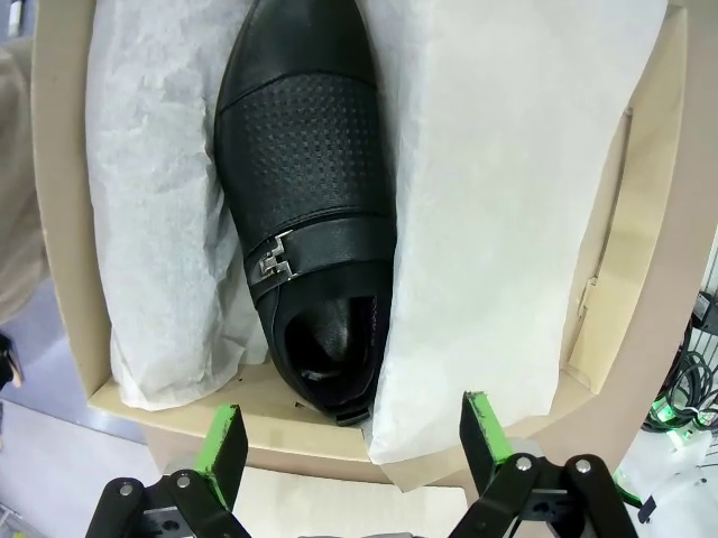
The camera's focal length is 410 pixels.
Operator: Which is the more distant of pixel 304,144 and pixel 533,209?
Robot: pixel 533,209
Operator: Please report the distance between the lens and pixel 81,260. Give it in cm.
Robot: approximately 23.2 centimetres
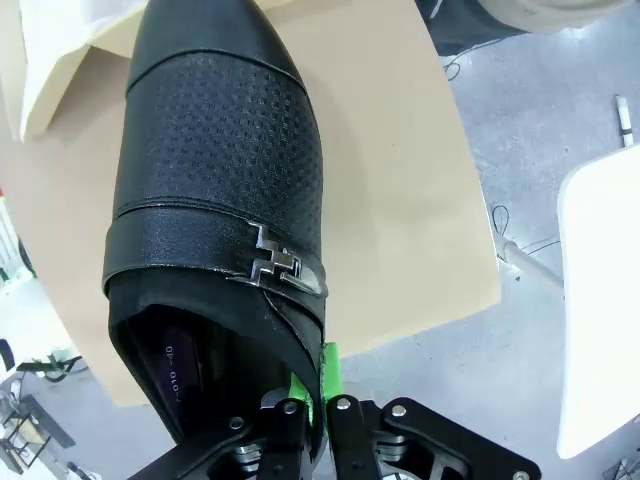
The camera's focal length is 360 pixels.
Operator: Which is the more distant of pixel 224,117 and pixel 331,283?
Robot: pixel 331,283
Operator: Please report the distance between the lens and the purple insole near 173,358. Give it in cm.
Robot: approximately 11.8 centimetres
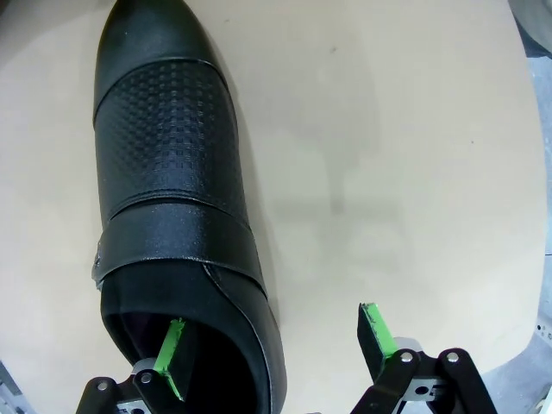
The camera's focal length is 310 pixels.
Operator: Which is the more distant of the shoe near 173,216 and pixel 310,288?
Robot: pixel 310,288
Operator: Please report the distance between the lens and pixel 194,207. Give it in cm.
Robot: approximately 11.5 centimetres
